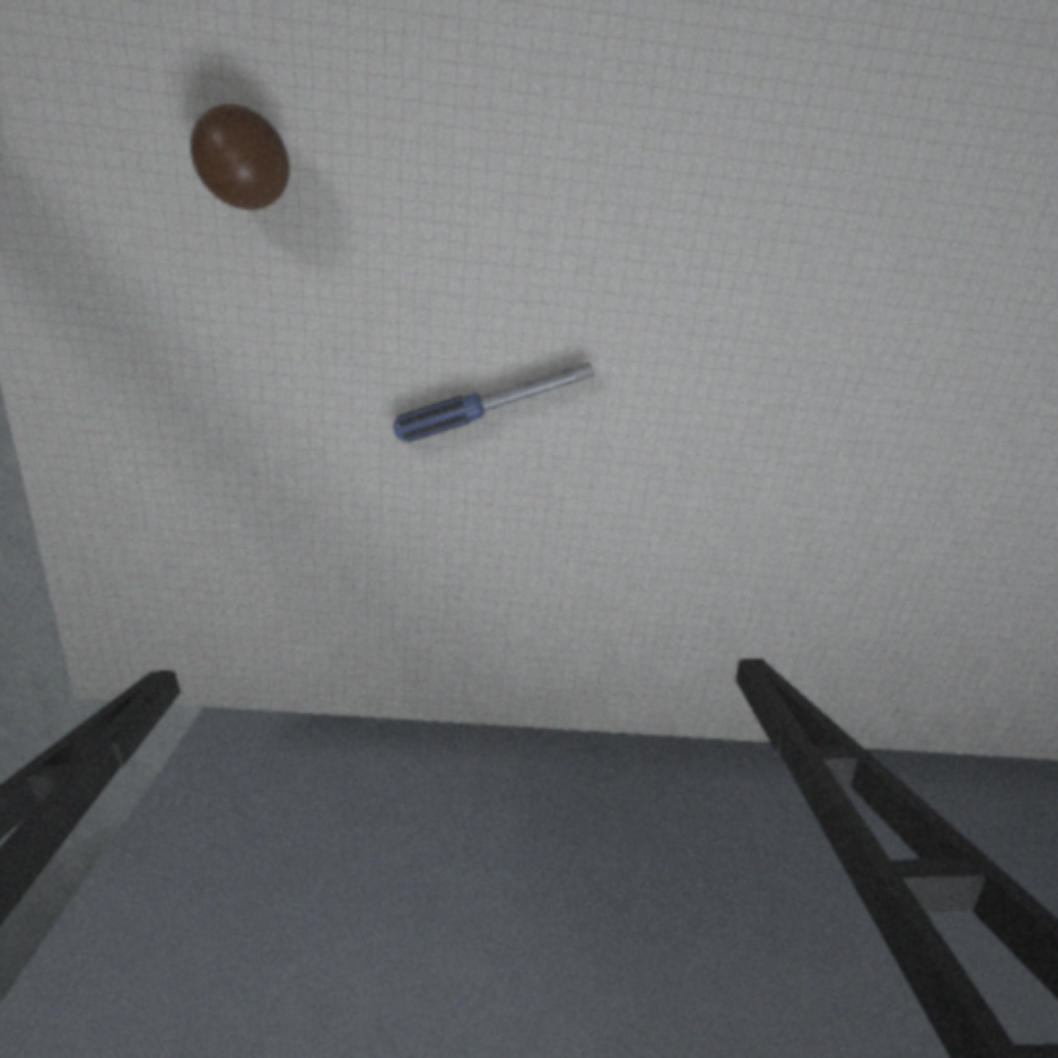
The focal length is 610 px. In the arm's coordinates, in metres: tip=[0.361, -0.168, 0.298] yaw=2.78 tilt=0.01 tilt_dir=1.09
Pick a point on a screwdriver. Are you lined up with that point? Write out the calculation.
Screwdriver: pixel (477, 404)
Where the gripper would land: (489, 405)
Offset right in the image ≈ -0.007 m
Offset up in the image ≈ 0.001 m
Image right, in the arm's axes = (cos(yaw), sin(yaw)) = (cos(2.78), sin(2.78)) = (-0.935, 0.354)
Image up, in the arm's axes = (-sin(yaw), cos(yaw)) = (-0.354, -0.935)
Move = offset right × image right + offset up × image up = -0.007 × (-0.935, 0.354) + 0.001 × (-0.354, -0.935) = (0.006, -0.003) m
Target = tip + move = (0.361, -0.168) + (0.006, -0.003) = (0.367, -0.171) m
Length of the move = √(0.006² + (-0.003)²) = 0.007 m
Lined up (within 0.02 m)? 0.007 < 0.02, so yes
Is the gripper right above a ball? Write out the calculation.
Ball: pixel (240, 157)
Where the gripper would land: (489, 405)
Offset right in the image ≈ -0.105 m
Offset up in the image ≈ 0.117 m
Image right, in the arm's axes = (cos(yaw), sin(yaw)) = (cos(2.78), sin(2.78)) = (-0.935, 0.354)
Image up, in the arm's axes = (-sin(yaw), cos(yaw)) = (-0.354, -0.935)
Move = offset right × image right + offset up × image up = -0.105 × (-0.935, 0.354) + 0.117 × (-0.354, -0.935) = (0.057, -0.147) m
Target = tip + move = (0.361, -0.168) + (0.057, -0.147) = (0.418, -0.315) m
Length of the move = √(0.057² + (-0.147)²) = 0.158 m
Lined up (within 0.02 m)? 0.158 ≥ 0.02, so no
